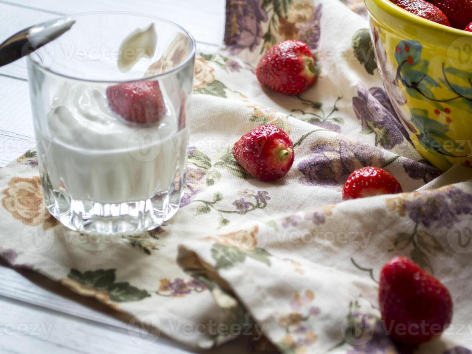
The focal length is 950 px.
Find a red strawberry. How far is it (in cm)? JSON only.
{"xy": [412, 302], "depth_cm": 41.8}
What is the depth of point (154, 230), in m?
0.48
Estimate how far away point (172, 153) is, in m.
0.47
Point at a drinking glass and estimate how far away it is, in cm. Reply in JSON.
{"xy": [113, 119], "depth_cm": 45.2}
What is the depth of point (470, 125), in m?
0.49
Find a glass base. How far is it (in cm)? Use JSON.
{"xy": [113, 212], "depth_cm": 47.0}
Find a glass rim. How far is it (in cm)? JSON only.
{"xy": [135, 79], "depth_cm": 42.7}
